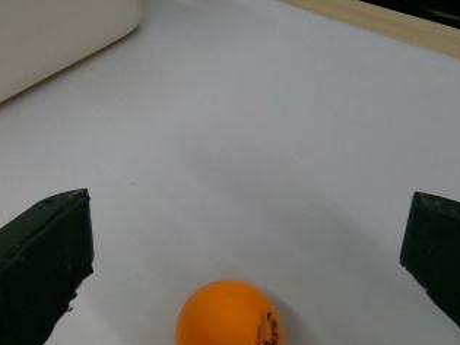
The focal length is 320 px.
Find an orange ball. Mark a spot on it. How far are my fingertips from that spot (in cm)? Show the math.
Where the fingertips would meet: at (239, 193), depth ≈ 11.2 cm
Orange ball: at (228, 317), depth ≈ 10.9 cm
Forward = object depth − fingertip depth = 10.9 − 11.2 = -0.3 cm
Right of the fingertips ≈ -0.4 cm
Down from the fingertips ≈ 4.3 cm
Straight-line distance = √(forward² + right² + down²) = √((-0.3)² + (-0.4)² + 4.3²) = 4.3 cm
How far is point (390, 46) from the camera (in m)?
0.257
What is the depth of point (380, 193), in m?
0.174
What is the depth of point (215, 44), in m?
0.276
